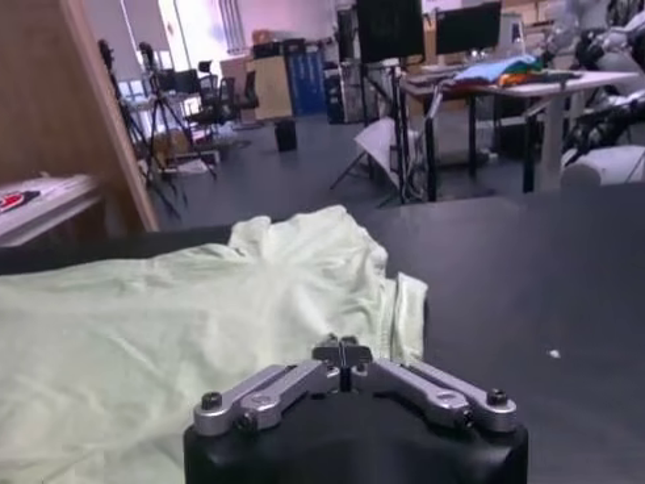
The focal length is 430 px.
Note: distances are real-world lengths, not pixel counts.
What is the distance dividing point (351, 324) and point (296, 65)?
7532mm

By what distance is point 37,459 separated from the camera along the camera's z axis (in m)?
0.26

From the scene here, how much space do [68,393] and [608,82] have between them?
1605 mm

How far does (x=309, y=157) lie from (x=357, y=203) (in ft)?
5.88

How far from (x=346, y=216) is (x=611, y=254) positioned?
0.961ft

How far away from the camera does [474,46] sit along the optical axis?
11.827 ft

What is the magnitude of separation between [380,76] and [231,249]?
11.598 ft

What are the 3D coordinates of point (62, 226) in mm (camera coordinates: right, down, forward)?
(-701, -41, 1148)

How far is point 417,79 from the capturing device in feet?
8.35

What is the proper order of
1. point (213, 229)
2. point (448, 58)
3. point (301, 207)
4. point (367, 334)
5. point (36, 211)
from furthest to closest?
point (448, 58)
point (301, 207)
point (36, 211)
point (213, 229)
point (367, 334)

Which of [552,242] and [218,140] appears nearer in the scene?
[552,242]

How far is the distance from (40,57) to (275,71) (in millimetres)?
6363

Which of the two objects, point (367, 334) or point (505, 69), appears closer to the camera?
point (367, 334)

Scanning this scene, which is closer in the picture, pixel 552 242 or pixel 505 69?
pixel 552 242

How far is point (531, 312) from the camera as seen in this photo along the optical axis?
331 mm

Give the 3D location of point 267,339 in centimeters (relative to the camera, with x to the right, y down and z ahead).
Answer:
(-4.4, 7.8, 34.1)

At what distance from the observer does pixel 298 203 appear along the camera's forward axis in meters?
3.30

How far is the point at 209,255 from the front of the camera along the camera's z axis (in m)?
0.49

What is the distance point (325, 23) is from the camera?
6678 millimetres

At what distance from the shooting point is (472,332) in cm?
32.0

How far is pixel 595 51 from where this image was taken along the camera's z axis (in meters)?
2.15

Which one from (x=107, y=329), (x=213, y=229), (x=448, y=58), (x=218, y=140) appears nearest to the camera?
(x=107, y=329)

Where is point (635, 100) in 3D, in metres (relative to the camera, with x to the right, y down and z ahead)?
(0.904, -0.408, 1.250)
